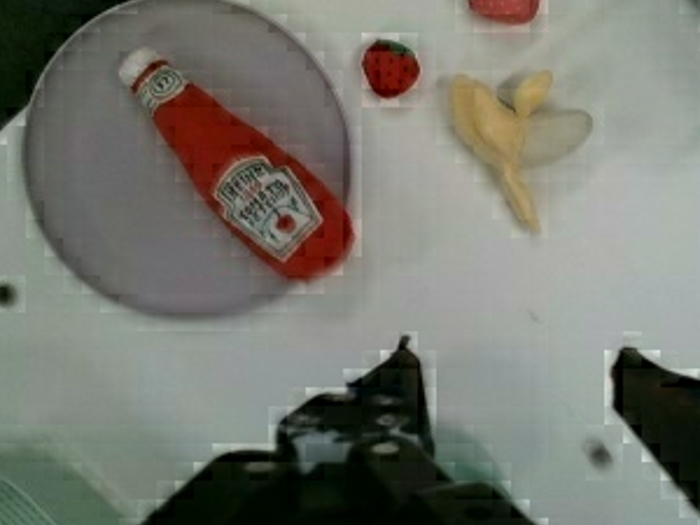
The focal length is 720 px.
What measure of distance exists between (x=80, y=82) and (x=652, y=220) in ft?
1.426

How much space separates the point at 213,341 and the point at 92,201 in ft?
0.440

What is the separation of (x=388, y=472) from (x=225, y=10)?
0.486m

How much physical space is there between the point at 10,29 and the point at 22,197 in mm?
775

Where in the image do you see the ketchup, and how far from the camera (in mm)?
(236,180), 489 mm

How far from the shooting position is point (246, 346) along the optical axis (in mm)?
545

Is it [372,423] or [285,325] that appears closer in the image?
[372,423]

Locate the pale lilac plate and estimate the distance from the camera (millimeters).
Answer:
(110, 232), 531 millimeters

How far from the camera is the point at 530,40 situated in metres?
0.543

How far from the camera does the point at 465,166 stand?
544 mm

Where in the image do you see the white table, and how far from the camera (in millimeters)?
[577,267], 551 millimeters

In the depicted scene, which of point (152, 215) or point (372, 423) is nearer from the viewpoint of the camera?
point (372, 423)

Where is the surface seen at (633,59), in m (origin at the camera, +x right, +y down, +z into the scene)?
(0.219, -0.157, 0.546)

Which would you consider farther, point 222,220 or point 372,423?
point 222,220

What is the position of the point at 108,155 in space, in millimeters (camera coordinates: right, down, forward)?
(-174, -78, 528)

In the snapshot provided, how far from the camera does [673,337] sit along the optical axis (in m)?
0.545

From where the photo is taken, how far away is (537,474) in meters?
0.542

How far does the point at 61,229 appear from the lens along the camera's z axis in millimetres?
531

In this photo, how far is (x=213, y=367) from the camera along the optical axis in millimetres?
546

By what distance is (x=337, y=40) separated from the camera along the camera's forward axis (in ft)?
1.776
